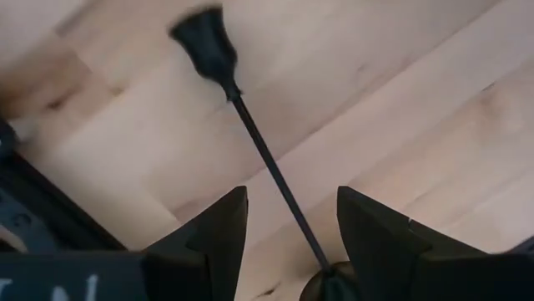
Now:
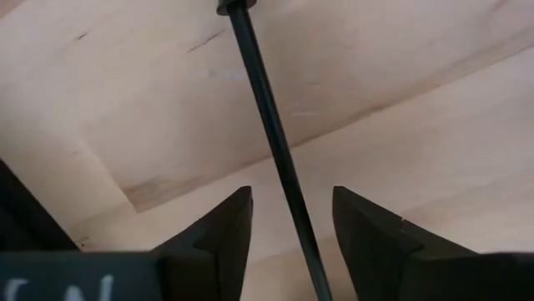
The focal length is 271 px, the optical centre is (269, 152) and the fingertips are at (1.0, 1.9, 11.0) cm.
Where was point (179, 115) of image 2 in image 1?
[206, 155]
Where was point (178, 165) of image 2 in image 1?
[208, 185]
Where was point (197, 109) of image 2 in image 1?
[216, 150]
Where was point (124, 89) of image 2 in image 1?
[170, 147]
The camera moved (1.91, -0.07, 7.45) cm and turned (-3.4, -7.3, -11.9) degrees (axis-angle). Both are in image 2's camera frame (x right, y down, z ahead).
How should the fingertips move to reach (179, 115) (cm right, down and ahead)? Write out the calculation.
Match in image 1: (206, 155)
Lens distortion: small
Without the rotation = (206, 155) rotated by (3.4, 7.3, 11.9) degrees = (244, 130)
Shift in x = 244 - 179 = 65 px
Pixels from centre = 244 - 269 = -25 px
Depth = (focal length * move right - pixels from centre * move ahead) / shift = (271 * 1.91 - (-25) * 7.45) / 65 = (517.61 - (-186.25)) / 65 = 703.86 / 65 = 10.8 cm
Right of the camera = (x - centre x) * depth / focal length = (179 - 269) * 10.8 / 271 = -3.6 cm
Down from the camera = (y - centre y) * depth / focal length = (115 - 152) * 10.8 / 271 = -1.5 cm
Offset = (right, down, depth) - fingertips = (-3.6, -1.5, 10.8) - (1.0, 1.9, 11.0) = (-4.6, -3.4, -0.2) cm
Would closing now pinch that exact spot? no
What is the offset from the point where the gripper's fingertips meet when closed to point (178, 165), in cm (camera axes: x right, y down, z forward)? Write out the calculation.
Match in image 1: (208, 185)
Lens distortion: small
Without the rotation = (208, 185) rotated by (3.4, 7.3, 11.9) degrees = (240, 159)
Shift in x = 240 - 178 = 62 px
Pixels from centre = 240 - 269 = -29 px
Depth = (focal length * move right - pixels from centre * move ahead) / shift = (271 * 1.91 - (-29) * 7.45) / 62 = (517.61 - (-216.05)) / 62 = 733.66 / 62 = 11.8 cm
Right of the camera = (x - centre x) * depth / focal length = (178 - 269) * 11.8 / 271 = -4.0 cm
Down from the camera = (y - centre y) * depth / focal length = (165 - 152) * 11.8 / 271 = 0.6 cm
Offset = (right, down, depth) - fingertips = (-4.0, 0.6, 11.8) - (1.0, 1.9, 11.0) = (-5.0, -1.3, 0.8) cm
Would closing now pinch that exact spot? maybe
